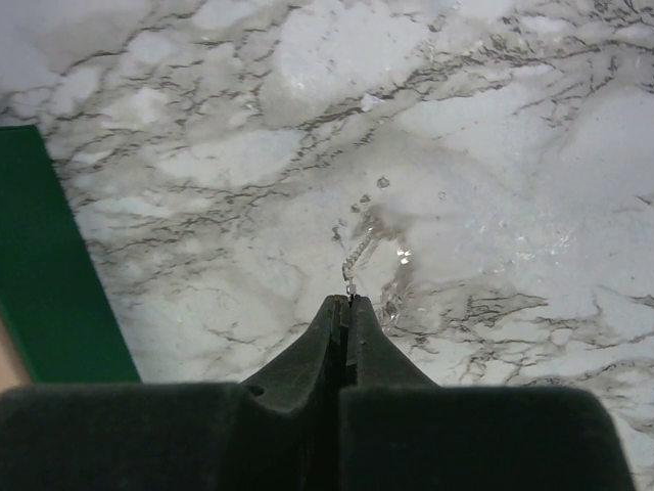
| farther from camera (the surface at (x=184, y=419) vs the surface at (x=19, y=155)) | The surface at (x=19, y=155). |
| the surface at (x=172, y=52) depth estimate | 21 cm. |
| measured depth of the surface at (x=25, y=325) | 22 cm. |
